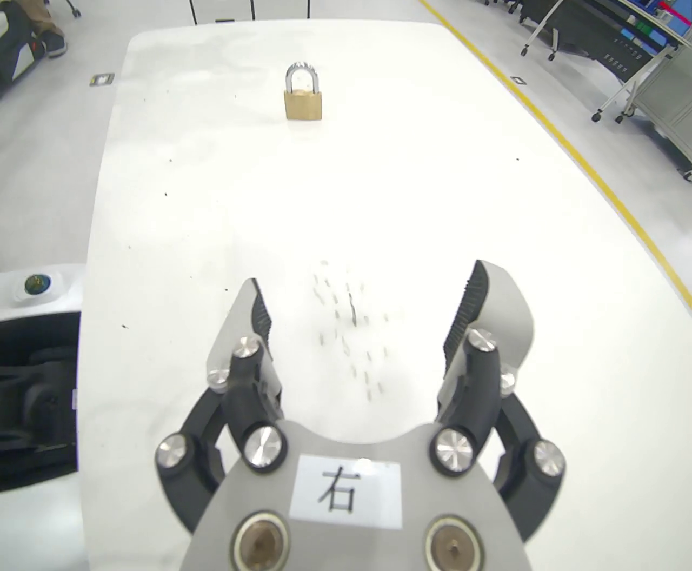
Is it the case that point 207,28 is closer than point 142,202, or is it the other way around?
point 142,202

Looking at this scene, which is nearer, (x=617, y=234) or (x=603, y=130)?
(x=617, y=234)

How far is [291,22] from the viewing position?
453 millimetres

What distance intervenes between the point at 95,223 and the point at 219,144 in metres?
0.150

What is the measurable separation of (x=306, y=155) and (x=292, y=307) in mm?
183

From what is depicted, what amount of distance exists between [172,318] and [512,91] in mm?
2710

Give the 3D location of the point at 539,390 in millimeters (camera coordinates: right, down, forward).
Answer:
(151, 97, 206)

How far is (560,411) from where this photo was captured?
20.1 cm

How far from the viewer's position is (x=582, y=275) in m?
0.267

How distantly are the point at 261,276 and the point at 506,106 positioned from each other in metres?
0.455

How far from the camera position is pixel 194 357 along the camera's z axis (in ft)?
0.616

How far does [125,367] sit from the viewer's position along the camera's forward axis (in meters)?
0.179

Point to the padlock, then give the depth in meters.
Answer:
[301,104], 0.310 meters

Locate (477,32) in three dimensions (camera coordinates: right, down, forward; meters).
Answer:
(1.261, -2.448, 2.537)

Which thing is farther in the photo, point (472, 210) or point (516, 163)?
point (516, 163)

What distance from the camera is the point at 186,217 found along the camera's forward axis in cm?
24.2

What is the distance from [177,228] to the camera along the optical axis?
23.5cm

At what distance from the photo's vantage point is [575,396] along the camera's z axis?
0.207 m
